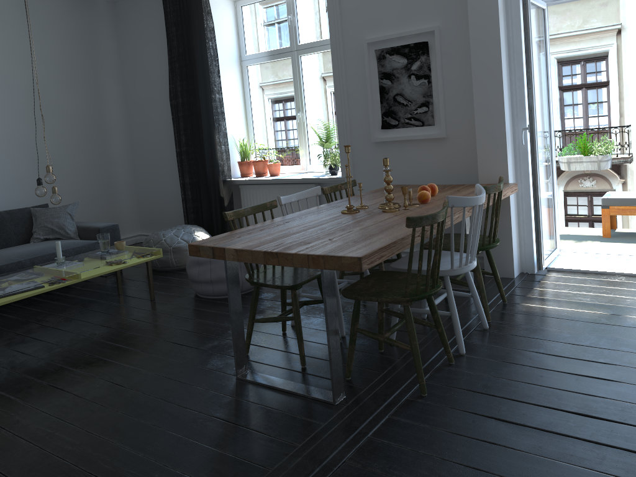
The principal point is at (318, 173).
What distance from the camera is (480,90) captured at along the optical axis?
4.04m

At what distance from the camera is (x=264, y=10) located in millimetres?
5973

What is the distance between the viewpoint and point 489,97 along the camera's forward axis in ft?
13.1

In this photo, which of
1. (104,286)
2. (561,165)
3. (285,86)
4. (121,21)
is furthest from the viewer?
(121,21)

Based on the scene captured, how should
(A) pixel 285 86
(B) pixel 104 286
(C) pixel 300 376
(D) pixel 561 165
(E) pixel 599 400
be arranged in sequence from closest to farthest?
(E) pixel 599 400, (C) pixel 300 376, (B) pixel 104 286, (D) pixel 561 165, (A) pixel 285 86

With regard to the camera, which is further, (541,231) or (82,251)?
(82,251)

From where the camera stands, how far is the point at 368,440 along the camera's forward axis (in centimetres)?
215

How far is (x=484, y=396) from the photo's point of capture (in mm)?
2411

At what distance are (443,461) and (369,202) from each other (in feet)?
6.15

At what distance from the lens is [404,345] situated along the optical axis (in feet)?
8.28

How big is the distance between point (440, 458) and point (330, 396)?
637 mm

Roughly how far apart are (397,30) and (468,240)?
229cm

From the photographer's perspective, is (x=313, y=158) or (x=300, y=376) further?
(x=313, y=158)

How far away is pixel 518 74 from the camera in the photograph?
13.2 feet

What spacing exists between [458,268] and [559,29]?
10.2 m

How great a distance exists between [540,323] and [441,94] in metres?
1.95

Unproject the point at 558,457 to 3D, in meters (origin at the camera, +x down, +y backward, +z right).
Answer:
(1.01, -1.95, 0.86)

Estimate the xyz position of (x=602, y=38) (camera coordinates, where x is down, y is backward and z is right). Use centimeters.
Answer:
(-271, -1102, 573)

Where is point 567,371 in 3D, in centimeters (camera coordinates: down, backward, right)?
(93, -257, 118)

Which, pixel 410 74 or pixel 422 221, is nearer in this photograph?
pixel 422 221

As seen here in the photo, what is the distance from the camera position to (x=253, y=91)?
20.4ft

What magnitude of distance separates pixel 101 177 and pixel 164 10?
2103mm

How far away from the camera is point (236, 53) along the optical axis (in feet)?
20.4
